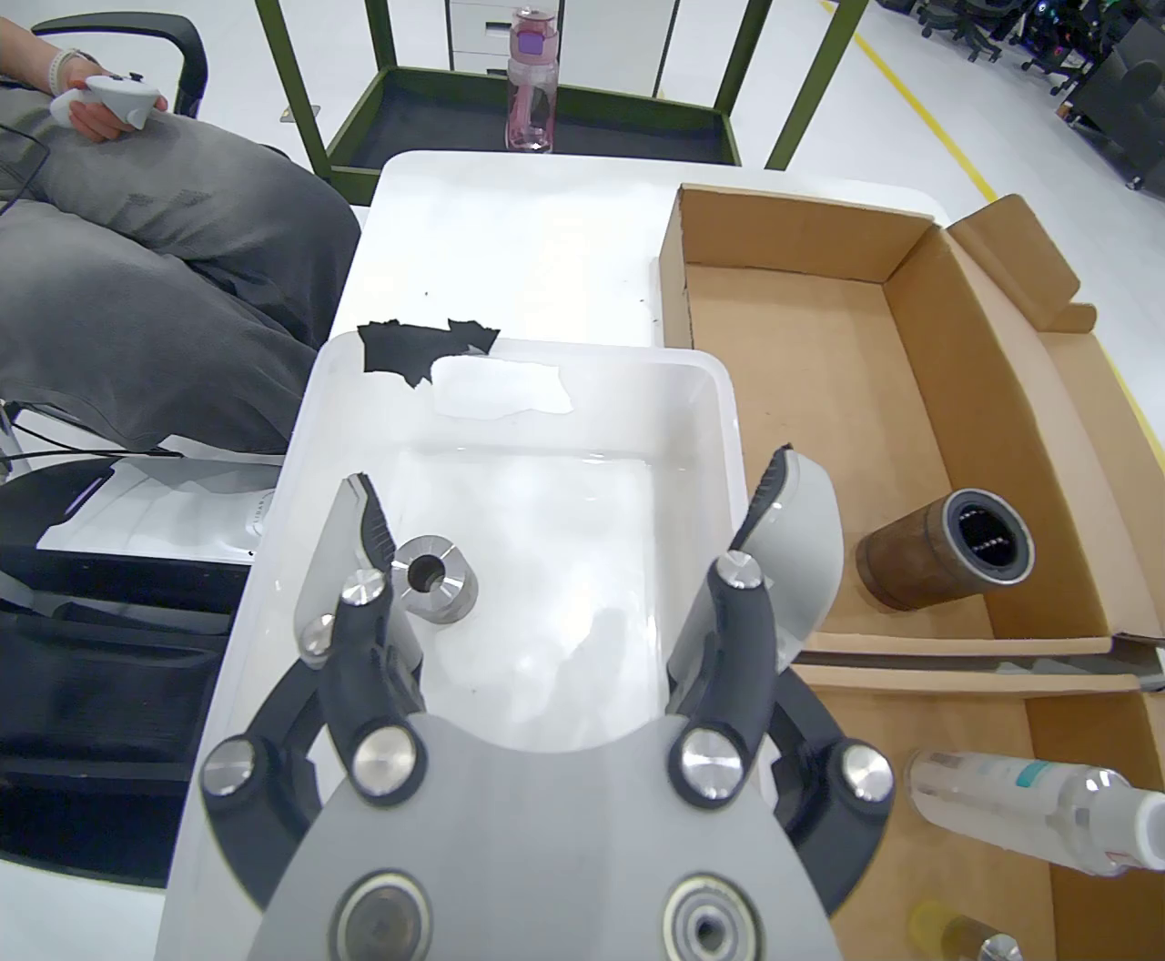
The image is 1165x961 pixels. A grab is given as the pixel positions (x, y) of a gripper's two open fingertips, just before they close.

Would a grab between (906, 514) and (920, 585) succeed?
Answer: No

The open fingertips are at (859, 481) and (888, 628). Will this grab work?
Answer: No

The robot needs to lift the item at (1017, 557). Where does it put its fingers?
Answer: [[910, 490], [978, 616]]

